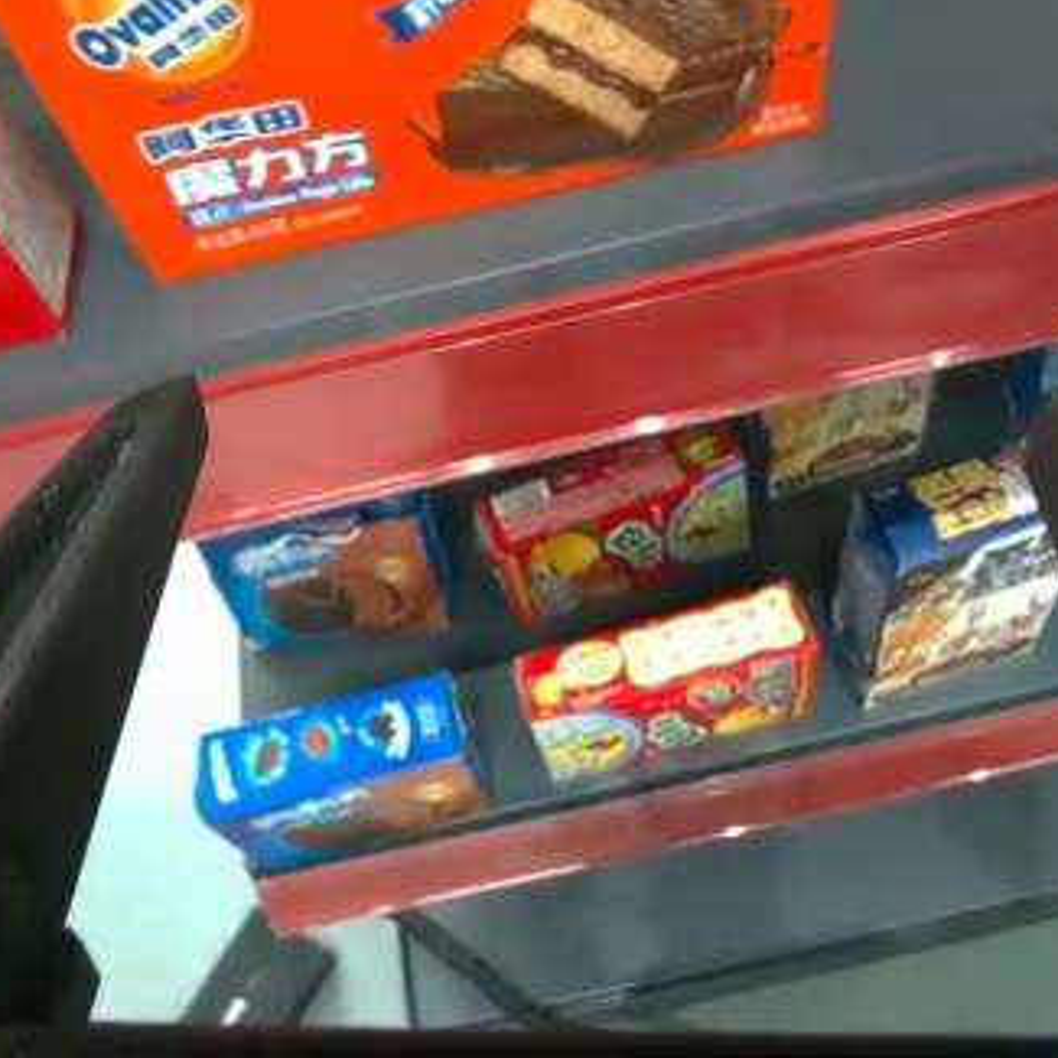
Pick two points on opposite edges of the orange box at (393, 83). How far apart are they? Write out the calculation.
Real size: about 17.2 cm
Opposite edges: (37, 83), (821, 83)
Size in the image = 821 - 37 = 784 px
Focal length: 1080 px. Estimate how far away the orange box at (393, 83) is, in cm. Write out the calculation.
Distance = focal length * real size / size in the image = 1080 * 17.2 / 784 = 23.7 cm
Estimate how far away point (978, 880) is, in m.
0.87
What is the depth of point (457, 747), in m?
0.50
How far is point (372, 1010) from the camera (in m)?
0.95
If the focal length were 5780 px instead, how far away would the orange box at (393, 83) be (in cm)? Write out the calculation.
Distance = focal length * real size / size in the image = 5780 * 17.2 / 784 = 126.8 cm
